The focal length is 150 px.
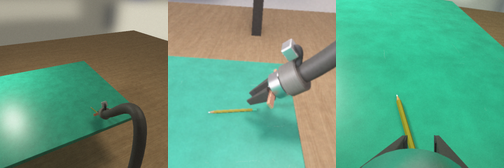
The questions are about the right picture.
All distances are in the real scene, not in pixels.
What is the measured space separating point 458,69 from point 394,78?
0.449 feet

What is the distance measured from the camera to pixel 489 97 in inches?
9.83

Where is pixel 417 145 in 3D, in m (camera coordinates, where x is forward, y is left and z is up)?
(0.172, 0.003, -0.072)

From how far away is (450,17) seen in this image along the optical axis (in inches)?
23.64

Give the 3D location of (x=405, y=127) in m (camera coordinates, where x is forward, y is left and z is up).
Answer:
(0.181, 0.018, -0.054)

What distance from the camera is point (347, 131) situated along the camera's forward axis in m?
0.177

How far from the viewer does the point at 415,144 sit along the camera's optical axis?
6.82 inches

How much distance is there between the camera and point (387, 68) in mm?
282

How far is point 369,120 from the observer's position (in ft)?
0.630

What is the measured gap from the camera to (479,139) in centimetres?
18.6

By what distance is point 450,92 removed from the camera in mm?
249

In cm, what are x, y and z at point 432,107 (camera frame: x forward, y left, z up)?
(21.9, -1.9, -3.6)

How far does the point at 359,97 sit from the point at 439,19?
0.460 m

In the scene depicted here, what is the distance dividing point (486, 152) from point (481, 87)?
0.423ft

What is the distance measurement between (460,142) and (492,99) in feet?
0.366

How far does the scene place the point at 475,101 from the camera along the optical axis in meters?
0.239

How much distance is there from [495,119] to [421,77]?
0.141m
